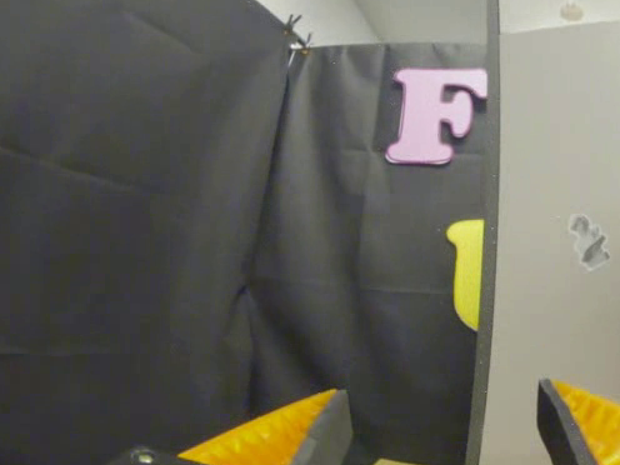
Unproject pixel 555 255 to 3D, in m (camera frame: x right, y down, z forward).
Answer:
(0.266, 0.035, 0.378)

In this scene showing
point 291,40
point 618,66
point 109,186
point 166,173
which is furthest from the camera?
point 291,40

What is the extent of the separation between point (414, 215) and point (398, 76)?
525 mm

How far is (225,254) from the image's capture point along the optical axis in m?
1.031

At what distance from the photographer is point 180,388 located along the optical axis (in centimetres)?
84.7

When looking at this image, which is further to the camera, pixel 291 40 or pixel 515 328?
pixel 291 40

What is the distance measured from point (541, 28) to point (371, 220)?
28.17 inches

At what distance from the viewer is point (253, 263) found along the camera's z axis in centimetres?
111.9

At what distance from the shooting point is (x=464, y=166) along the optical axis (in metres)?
1.009

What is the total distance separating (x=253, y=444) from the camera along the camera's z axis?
0.356ft

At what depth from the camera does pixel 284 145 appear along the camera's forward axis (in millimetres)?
1193

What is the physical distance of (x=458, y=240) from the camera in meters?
0.939

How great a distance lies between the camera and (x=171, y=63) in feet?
2.897

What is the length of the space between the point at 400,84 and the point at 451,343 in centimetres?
87.4

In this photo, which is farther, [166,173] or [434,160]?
[434,160]

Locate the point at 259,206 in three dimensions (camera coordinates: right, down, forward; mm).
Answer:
(-149, -80, 1154)

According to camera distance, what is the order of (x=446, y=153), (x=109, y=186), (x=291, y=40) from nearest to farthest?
(x=109, y=186), (x=446, y=153), (x=291, y=40)

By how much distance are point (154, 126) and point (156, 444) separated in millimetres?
810

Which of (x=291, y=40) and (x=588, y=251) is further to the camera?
(x=291, y=40)

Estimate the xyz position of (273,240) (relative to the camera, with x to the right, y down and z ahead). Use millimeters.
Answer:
(-104, 27, 1110)

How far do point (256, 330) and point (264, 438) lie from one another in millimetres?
1002

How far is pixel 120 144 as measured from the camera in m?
0.784

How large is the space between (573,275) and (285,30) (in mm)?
1325
